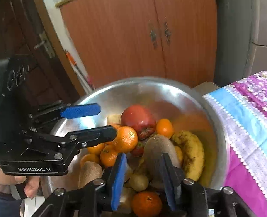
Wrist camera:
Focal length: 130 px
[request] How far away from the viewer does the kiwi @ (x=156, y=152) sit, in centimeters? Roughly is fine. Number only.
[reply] 16
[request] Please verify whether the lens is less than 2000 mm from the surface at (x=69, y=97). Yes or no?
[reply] Yes.
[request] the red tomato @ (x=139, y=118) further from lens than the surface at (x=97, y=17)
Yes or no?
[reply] No.
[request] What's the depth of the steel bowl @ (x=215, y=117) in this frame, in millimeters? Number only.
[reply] 160
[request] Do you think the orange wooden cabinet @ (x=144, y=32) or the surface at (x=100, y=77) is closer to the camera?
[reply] orange wooden cabinet @ (x=144, y=32)
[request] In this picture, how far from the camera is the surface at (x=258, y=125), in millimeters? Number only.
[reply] 198
